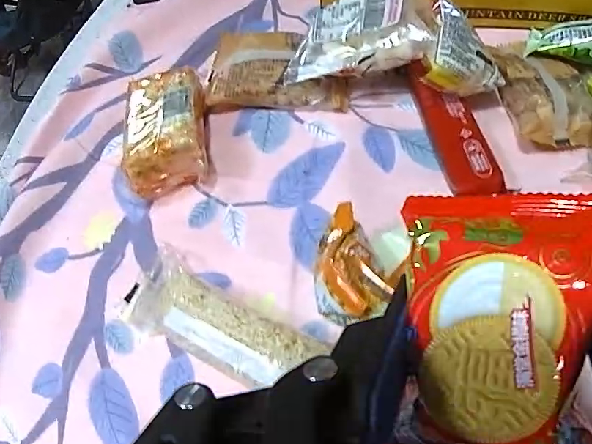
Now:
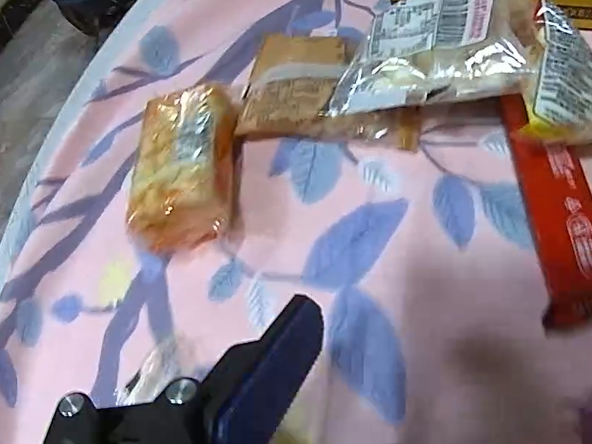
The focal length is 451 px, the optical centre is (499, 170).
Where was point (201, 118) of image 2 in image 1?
[180, 89]
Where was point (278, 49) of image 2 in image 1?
[237, 42]
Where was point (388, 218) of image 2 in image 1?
[330, 157]
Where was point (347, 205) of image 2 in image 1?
[298, 151]
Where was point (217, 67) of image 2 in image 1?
[179, 62]
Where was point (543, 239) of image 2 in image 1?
[445, 155]
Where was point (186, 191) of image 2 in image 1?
[176, 138]
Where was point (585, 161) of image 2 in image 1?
[474, 111]
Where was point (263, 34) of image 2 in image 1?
[218, 34]
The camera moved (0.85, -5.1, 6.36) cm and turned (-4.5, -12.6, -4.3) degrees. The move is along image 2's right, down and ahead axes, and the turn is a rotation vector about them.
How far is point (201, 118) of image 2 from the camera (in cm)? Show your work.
In image 1: (180, 89)
Lens distortion: too large to triangulate
Depth ~ 17.2 cm
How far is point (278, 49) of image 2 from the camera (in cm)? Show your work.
In image 1: (237, 42)
Lens distortion: too large to triangulate
Depth ~ 20.4 cm
